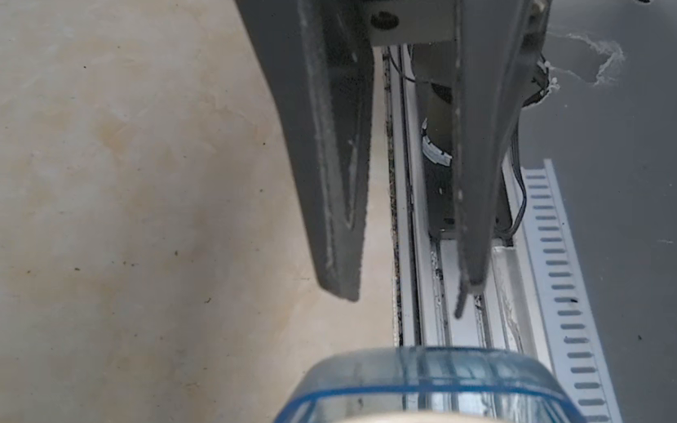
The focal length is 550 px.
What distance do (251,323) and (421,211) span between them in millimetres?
160

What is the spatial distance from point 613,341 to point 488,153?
33.2cm

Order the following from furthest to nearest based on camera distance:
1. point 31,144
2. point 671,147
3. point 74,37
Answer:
point 74,37, point 31,144, point 671,147

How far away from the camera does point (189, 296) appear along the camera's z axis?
0.418 meters

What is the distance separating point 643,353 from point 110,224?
1.368 ft

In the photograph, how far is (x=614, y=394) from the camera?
34.6cm

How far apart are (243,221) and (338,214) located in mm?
359

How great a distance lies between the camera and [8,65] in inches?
23.37

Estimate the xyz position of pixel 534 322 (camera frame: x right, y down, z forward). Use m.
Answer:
(0.146, 0.077, 0.385)

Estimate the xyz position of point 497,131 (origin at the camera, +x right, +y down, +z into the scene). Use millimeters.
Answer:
(31, -14, 102)

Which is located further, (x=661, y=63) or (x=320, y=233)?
(x=661, y=63)

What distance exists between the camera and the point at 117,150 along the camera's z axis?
1.692ft

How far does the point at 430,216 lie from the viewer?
44.2 cm

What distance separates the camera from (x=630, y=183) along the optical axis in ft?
1.516

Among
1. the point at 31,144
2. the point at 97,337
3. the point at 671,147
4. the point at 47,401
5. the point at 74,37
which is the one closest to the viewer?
the point at 47,401

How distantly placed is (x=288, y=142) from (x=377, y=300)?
31.0 centimetres

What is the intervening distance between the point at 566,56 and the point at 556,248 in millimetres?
249

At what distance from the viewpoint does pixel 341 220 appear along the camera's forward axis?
0.357 ft

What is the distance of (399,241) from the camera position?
0.438 meters

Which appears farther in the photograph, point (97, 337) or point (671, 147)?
point (671, 147)

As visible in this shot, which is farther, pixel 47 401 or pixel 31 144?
pixel 31 144

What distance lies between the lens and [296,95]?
0.351ft

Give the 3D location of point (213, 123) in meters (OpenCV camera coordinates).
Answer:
(-0.111, -0.073, 0.531)
